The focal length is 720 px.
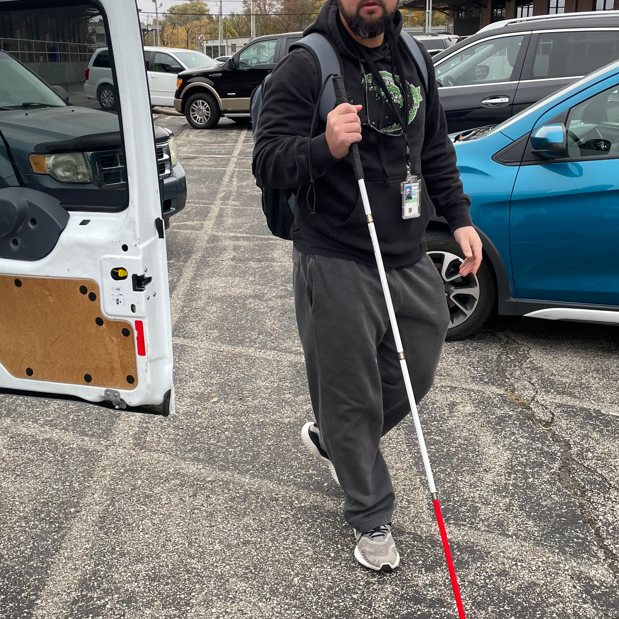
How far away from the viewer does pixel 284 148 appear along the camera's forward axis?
88.8 inches

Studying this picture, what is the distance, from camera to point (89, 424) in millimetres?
3661

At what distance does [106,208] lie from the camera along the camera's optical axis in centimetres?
238

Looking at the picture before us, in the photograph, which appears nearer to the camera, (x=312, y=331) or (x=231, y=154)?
(x=312, y=331)

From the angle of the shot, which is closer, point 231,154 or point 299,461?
point 299,461

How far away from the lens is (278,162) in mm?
2265

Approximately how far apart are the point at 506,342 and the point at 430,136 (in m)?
2.18

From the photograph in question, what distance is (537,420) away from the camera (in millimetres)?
3683

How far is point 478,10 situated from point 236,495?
42284mm

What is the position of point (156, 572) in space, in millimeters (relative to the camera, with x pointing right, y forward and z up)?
(-543, 2590, -928)

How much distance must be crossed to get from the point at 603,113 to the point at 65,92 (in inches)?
119

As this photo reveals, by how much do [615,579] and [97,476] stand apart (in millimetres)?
2067

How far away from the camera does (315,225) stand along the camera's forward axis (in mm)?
2458

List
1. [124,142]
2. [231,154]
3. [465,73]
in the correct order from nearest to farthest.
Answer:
[124,142]
[465,73]
[231,154]

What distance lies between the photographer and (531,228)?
4.12m

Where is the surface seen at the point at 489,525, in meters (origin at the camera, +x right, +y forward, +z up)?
(0.69, 2.89, -0.83)

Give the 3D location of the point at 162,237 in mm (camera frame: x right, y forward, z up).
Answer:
(-506, 2461, 248)

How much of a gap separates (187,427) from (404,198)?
5.83 feet

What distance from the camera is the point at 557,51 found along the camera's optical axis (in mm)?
7586

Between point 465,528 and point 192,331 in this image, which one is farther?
point 192,331

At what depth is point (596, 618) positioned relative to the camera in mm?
2440

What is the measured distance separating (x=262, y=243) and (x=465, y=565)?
4.73m

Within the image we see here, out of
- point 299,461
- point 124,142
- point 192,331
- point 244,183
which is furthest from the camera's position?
point 244,183
